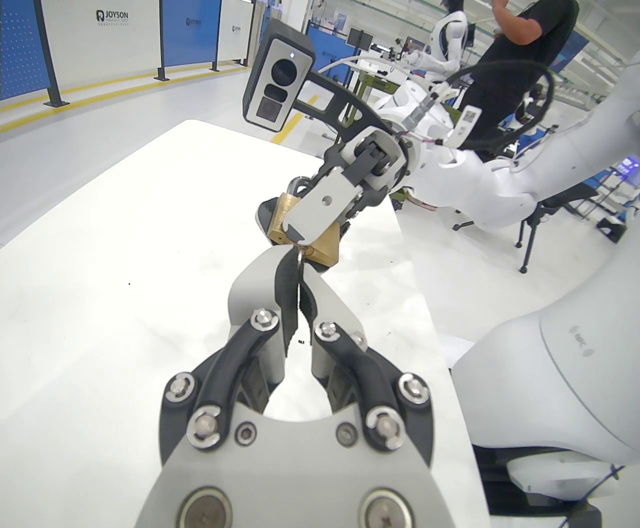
1. Hey, which is nearer the camera, the surface at (x=46, y=322) or the brass padlock near (x=323, y=246)?
Closer: the brass padlock near (x=323, y=246)
2. Camera-to-key near (x=300, y=257) range?
0.13 m.
3. Which lies at the greater depth: the surface at (x=275, y=5) or the surface at (x=494, y=296)?
The surface at (x=275, y=5) is the farther one.
4. Tell me: the surface at (x=129, y=504) or the surface at (x=82, y=124), which is nearer the camera?
Pretty sure it's the surface at (x=129, y=504).
5. Give me the depth of the surface at (x=371, y=47).
It's about 3.73 m away.
6. Say the depth of the surface at (x=475, y=358).
Estimated at 0.39 m.
